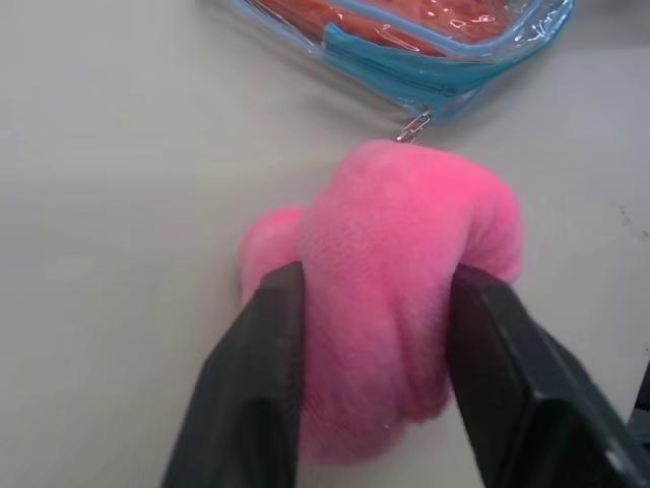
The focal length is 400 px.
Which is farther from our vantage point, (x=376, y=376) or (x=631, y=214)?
(x=631, y=214)

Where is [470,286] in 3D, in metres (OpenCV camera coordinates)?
(0.027, 0.008, 0.074)

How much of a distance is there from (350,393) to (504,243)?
5.1cm

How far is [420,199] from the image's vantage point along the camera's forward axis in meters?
0.082

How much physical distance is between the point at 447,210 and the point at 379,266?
0.019 meters

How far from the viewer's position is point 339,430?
0.261 feet

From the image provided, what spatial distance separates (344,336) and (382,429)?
21 millimetres

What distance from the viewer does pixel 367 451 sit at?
3.19 inches

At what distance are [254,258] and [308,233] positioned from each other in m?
0.032

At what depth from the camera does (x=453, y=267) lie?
82mm

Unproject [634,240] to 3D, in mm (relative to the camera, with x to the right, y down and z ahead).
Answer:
(140, -2, 178)

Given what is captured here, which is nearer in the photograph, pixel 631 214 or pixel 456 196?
pixel 456 196

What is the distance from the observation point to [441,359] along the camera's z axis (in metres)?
0.081

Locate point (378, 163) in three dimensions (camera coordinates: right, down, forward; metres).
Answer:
(0.012, -0.018, 0.088)

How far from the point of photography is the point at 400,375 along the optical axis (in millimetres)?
78

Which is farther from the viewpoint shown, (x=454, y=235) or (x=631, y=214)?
(x=631, y=214)

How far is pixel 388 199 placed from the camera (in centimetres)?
8.1

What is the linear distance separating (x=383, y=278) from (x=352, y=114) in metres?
0.123

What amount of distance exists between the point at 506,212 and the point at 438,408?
0.156 feet

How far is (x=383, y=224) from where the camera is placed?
79mm

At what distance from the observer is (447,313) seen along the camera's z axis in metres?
0.080
